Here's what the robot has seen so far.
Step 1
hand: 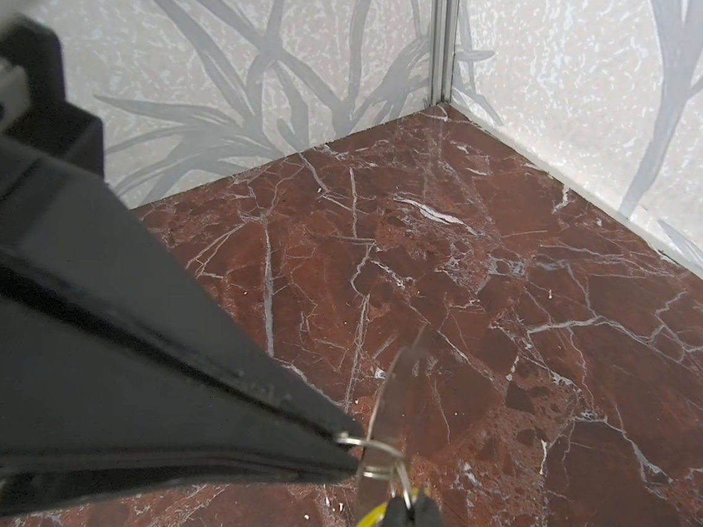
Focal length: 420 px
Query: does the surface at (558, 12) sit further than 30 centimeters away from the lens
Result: yep
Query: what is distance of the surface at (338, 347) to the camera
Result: 41.3 centimeters
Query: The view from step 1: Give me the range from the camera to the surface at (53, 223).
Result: 7.2 centimeters
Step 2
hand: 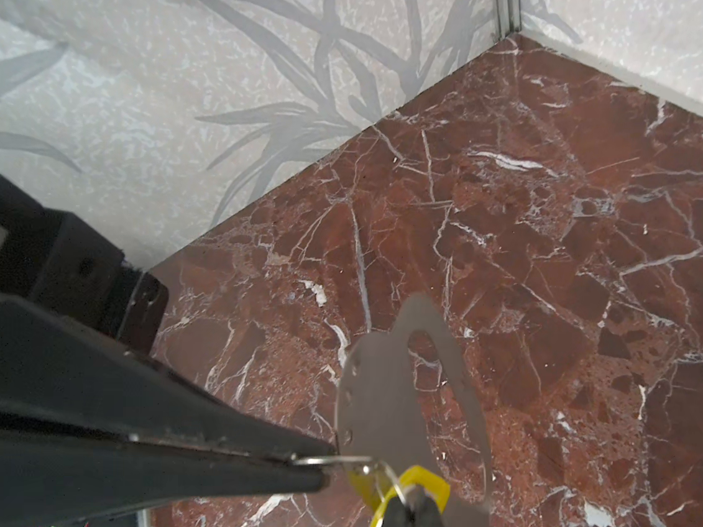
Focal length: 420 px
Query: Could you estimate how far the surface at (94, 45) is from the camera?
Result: 54.6 centimeters
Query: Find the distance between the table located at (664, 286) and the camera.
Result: 34.7 centimeters
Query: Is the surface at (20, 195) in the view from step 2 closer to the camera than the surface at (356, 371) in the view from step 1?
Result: yep
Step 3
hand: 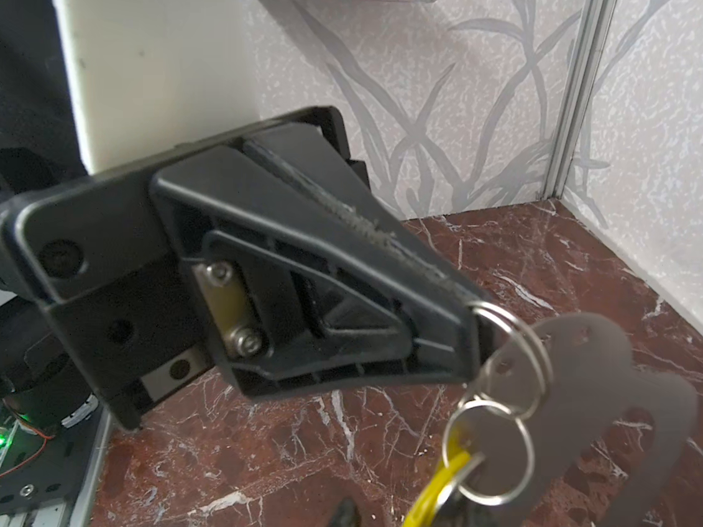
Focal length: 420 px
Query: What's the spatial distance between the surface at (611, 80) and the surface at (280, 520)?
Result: 74.1 centimeters
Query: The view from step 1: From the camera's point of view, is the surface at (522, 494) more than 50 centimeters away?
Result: nope
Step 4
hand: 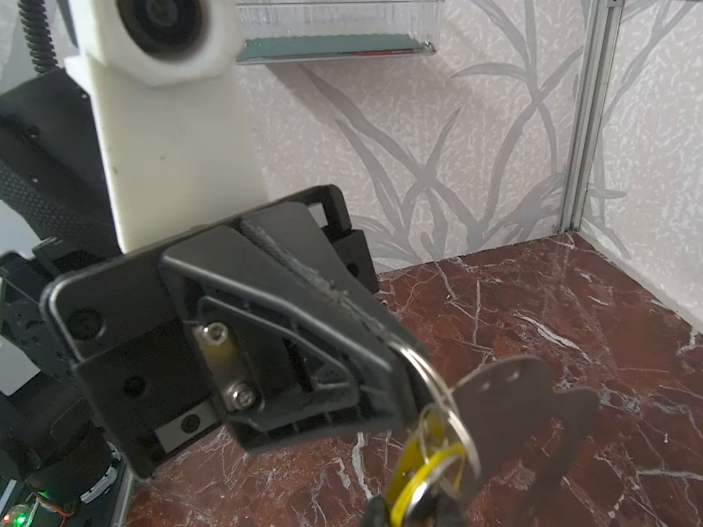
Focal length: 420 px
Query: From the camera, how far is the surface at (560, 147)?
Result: 72.7 centimeters
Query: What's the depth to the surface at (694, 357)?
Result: 47.4 centimeters
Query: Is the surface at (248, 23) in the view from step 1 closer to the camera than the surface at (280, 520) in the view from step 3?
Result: nope
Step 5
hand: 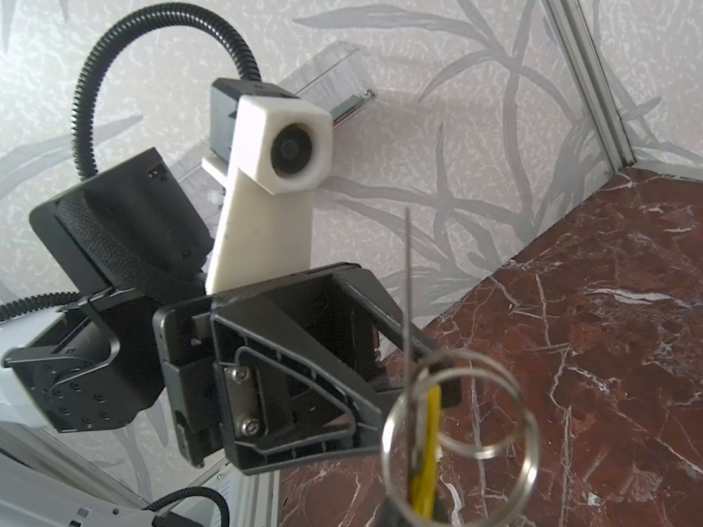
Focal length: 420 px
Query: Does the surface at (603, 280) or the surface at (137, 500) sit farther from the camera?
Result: the surface at (137, 500)
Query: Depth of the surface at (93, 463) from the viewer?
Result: 77.2 centimeters
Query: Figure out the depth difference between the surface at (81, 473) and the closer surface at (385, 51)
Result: 13.4 centimeters
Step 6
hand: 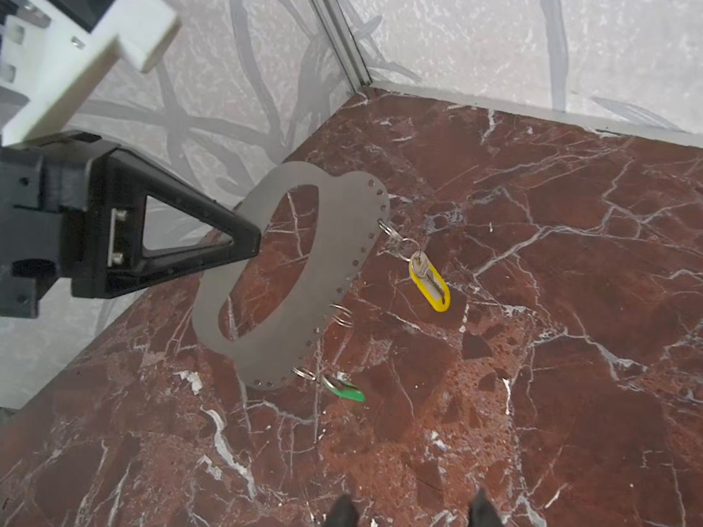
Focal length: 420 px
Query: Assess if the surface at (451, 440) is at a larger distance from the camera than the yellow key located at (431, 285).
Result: nope
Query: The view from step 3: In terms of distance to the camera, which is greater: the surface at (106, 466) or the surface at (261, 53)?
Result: the surface at (261, 53)
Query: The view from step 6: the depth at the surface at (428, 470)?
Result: 30.5 centimeters
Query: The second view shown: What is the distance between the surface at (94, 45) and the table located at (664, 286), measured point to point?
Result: 66.7 centimeters
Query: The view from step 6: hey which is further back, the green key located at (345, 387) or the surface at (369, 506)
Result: the green key located at (345, 387)
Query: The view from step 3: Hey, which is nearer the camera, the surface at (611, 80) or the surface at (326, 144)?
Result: the surface at (326, 144)
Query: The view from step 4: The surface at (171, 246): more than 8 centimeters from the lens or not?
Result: yep
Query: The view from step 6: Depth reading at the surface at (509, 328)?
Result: 34.1 centimeters
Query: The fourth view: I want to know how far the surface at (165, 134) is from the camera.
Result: 13.3 centimeters
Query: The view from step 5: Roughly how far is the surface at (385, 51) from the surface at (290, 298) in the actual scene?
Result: 53.0 centimeters
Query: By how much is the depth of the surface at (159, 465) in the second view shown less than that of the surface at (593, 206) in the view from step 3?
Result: 63.0 centimeters
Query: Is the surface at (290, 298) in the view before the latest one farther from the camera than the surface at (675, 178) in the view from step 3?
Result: nope
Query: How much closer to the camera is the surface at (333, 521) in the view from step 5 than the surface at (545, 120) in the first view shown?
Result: 9.2 centimeters
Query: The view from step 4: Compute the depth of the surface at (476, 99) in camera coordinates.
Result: 66.9 centimeters
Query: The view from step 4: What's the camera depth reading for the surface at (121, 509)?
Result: 44.4 centimeters
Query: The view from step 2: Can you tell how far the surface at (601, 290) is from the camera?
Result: 36.8 centimeters
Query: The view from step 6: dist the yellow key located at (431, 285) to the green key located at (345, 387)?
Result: 11.8 centimeters
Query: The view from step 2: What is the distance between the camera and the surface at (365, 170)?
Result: 60.3 centimeters
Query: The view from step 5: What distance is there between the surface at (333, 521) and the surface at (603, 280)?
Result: 43.2 centimeters
